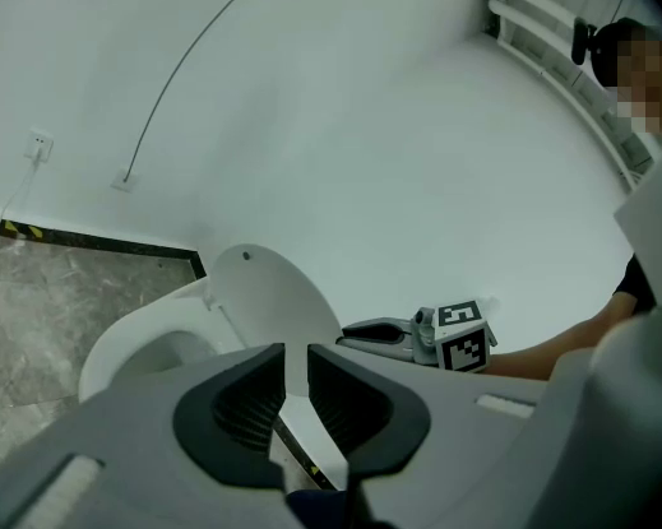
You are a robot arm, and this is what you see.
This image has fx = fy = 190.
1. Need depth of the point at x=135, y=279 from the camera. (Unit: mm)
657 mm
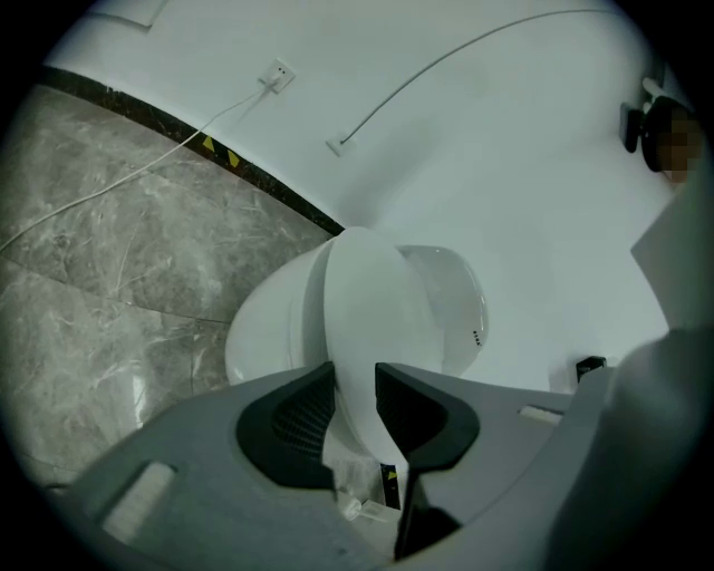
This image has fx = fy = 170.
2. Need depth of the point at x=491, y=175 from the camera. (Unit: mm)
732 mm
